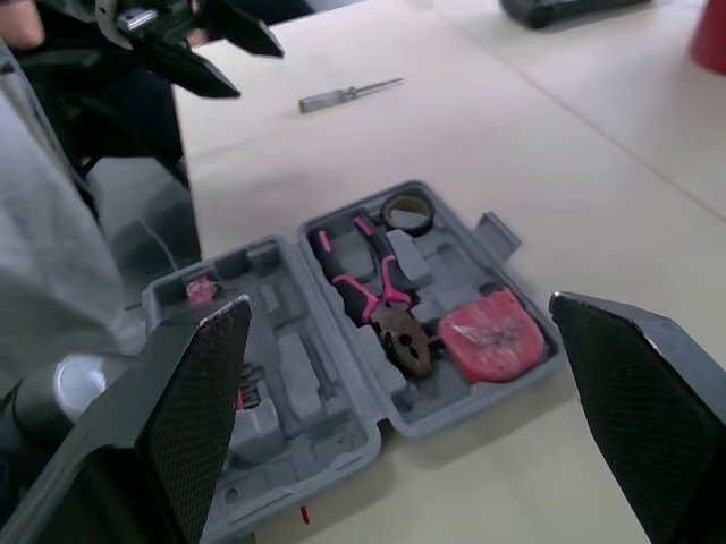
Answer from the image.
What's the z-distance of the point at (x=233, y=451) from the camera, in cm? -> 25.7 centimetres
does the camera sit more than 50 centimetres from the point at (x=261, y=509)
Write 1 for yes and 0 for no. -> 0
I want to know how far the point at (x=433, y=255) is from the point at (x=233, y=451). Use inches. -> 7.6 inches
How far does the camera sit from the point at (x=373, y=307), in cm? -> 30.6 centimetres
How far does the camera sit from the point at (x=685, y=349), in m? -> 0.068 metres
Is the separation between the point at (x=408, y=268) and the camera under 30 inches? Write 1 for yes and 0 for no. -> 1
